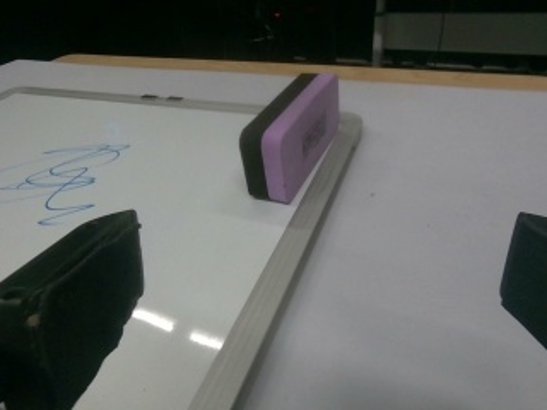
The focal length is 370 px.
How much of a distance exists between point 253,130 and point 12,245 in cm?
17.4

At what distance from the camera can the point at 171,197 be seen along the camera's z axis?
26.6 cm

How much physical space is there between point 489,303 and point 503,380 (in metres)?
0.040

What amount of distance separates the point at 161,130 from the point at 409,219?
0.767 ft

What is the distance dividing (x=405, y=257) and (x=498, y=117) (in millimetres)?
199

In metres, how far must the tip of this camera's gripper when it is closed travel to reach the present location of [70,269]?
0.067

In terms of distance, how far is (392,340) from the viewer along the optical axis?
0.570ft

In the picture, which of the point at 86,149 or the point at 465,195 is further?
the point at 86,149

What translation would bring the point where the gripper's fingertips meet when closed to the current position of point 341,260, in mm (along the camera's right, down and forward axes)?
(28, 26, 104)

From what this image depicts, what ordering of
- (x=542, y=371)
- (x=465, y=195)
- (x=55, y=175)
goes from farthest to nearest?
(x=55, y=175) → (x=465, y=195) → (x=542, y=371)

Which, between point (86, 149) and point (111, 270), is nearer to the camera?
point (111, 270)

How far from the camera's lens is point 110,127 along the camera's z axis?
1.194 ft

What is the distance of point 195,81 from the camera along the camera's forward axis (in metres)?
0.467

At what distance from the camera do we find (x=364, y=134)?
12.79 inches

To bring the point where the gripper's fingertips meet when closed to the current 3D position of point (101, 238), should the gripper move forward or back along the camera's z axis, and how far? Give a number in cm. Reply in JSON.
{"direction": "back", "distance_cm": 3.8}

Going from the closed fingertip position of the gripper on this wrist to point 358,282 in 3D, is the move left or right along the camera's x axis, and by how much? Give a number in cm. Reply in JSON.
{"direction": "right", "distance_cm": 3.5}

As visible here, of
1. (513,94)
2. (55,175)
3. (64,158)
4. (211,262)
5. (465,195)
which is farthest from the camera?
(513,94)

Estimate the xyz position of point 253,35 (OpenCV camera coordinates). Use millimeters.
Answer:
(-95, -836, 1821)

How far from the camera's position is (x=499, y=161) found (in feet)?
0.897

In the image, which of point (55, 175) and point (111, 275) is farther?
point (55, 175)

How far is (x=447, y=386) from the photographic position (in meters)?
0.155

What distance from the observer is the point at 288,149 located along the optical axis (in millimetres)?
225

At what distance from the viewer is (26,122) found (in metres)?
0.396

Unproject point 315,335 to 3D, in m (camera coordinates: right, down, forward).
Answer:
(0.021, 0.064, 0.181)

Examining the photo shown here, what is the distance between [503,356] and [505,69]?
175.7 cm

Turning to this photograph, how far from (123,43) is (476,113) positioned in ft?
5.016

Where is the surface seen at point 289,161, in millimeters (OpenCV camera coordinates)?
(10, -27, 232)
